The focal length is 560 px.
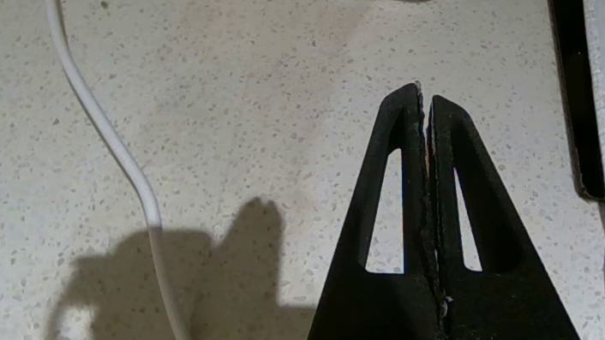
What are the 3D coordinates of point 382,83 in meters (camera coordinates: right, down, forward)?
(0.053, -0.057, 0.359)

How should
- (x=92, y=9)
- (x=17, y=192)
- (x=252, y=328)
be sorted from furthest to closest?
(x=92, y=9)
(x=17, y=192)
(x=252, y=328)

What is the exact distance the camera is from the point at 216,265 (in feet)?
1.014

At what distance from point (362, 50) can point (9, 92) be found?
0.753 ft

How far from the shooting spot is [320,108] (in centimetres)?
35.3

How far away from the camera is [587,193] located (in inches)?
12.32

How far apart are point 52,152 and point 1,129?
0.039 m

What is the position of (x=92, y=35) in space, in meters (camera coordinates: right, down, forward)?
(-0.143, -0.093, 0.394)

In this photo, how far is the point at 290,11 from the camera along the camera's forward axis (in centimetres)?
39.6

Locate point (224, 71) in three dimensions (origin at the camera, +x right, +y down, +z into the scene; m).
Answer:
(-0.051, -0.065, 0.373)

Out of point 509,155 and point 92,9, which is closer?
point 509,155

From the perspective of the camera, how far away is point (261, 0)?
1.318 feet

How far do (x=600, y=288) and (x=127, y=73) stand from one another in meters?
0.315

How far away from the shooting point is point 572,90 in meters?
0.347

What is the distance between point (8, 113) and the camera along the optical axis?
366 millimetres

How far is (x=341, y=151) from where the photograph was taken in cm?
33.7

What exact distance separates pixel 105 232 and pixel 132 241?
0.66 inches

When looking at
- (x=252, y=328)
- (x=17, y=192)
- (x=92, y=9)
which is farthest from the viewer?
(x=92, y=9)

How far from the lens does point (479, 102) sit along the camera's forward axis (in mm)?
348

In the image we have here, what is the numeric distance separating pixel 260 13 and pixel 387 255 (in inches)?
7.87

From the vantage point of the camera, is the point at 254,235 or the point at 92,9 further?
the point at 92,9

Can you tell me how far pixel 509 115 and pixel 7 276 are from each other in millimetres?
301

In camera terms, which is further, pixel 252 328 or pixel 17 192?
pixel 17 192
